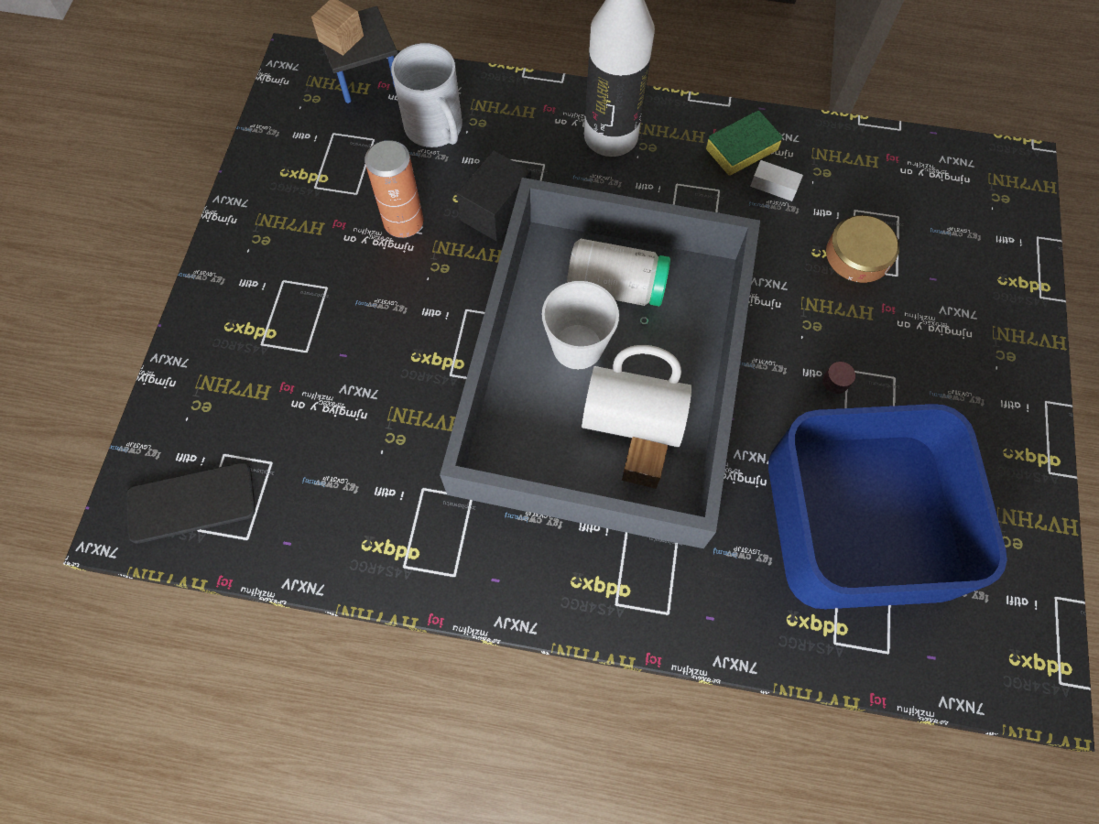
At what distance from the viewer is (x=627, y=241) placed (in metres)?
1.114

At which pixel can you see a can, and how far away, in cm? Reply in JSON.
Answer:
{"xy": [862, 248], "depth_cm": 107.5}

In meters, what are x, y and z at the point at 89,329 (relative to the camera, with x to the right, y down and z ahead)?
(-1.026, -0.185, 1.893)

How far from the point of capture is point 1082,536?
1728mm

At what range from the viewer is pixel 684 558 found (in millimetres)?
959

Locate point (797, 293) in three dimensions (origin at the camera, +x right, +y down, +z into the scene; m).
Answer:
(0.318, -0.152, 1.090)

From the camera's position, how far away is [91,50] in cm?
220.0

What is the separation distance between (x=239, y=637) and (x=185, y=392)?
30.72 inches

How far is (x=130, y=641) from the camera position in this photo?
1638mm

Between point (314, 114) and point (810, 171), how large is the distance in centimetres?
69.5

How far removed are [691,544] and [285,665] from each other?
1000 millimetres

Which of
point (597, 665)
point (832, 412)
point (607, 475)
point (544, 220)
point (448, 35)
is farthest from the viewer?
point (448, 35)

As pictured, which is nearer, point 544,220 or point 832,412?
point 832,412

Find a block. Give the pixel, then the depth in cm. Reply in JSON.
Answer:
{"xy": [337, 26], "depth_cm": 110.7}

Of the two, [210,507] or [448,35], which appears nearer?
[210,507]

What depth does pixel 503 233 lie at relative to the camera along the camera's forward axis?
111.9 cm

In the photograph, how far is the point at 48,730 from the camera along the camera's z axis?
62.05 inches

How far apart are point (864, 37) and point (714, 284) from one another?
115.5cm

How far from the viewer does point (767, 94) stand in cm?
215.9
